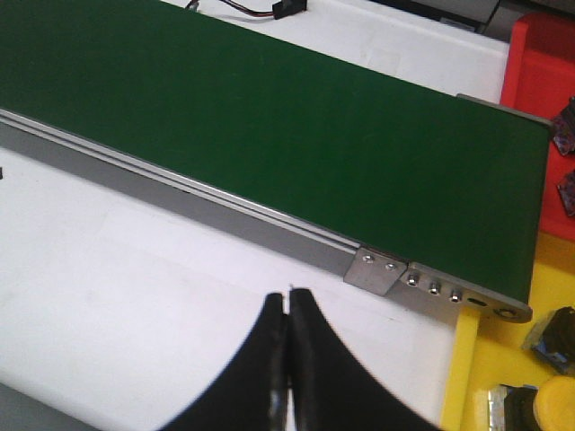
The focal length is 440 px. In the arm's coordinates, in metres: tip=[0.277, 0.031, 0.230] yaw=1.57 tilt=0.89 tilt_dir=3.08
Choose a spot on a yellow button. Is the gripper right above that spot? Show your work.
Yellow button: pixel (553, 406)
Where the gripper would land: (271, 412)
Offset right in the picture ≈ 0.152 m
Offset up in the picture ≈ -0.005 m
Picture right, in the arm's axes = (cos(yaw), sin(yaw)) = (cos(1.57), sin(1.57)) = (0.001, 1.000)
Picture up, in the arm's axes = (-sin(yaw), cos(yaw)) = (-1.000, 0.001)
Move = offset right · picture right + offset up · picture up = 0.152 · (0.001, 1.000) + (-0.005) · (-1.000, 0.001) = (0.005, 0.152) m
Goal = tip + move = (0.277, 0.031) + (0.005, 0.152) = (0.282, 0.183) m
Length of the move = √(0.005² + 0.152²) = 0.152 m
Lined up (within 0.02 m)? 0.152 ≥ 0.02, so no
